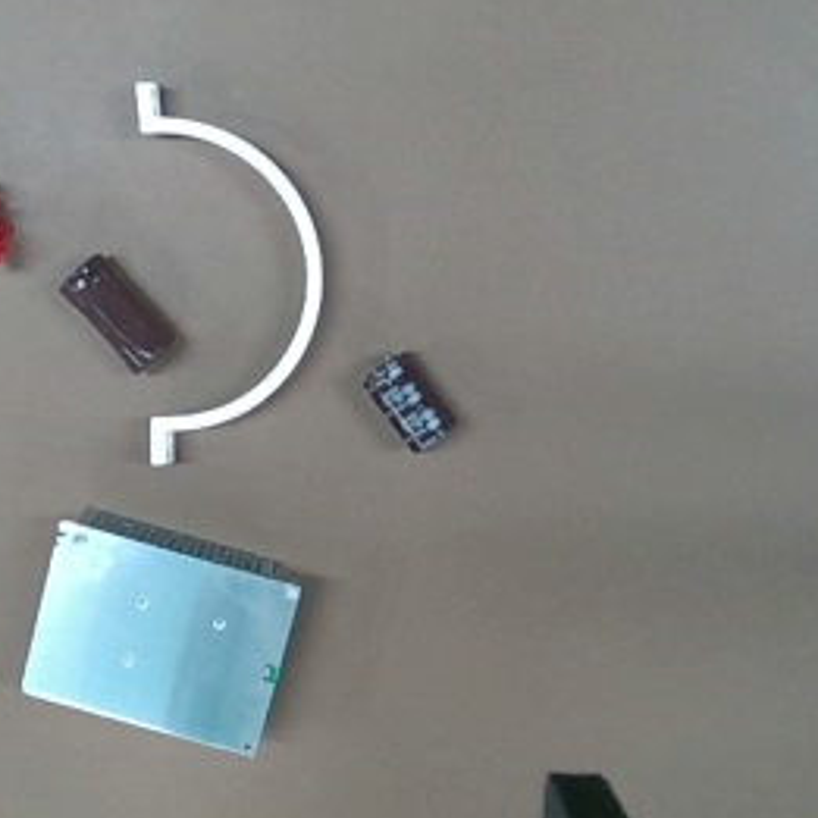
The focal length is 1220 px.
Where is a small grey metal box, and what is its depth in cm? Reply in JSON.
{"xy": [164, 625], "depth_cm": 63.3}
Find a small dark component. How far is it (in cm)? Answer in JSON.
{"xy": [101, 289], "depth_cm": 63.6}
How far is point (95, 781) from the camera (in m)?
0.686
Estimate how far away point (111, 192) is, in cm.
64.3
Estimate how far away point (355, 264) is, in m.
0.639
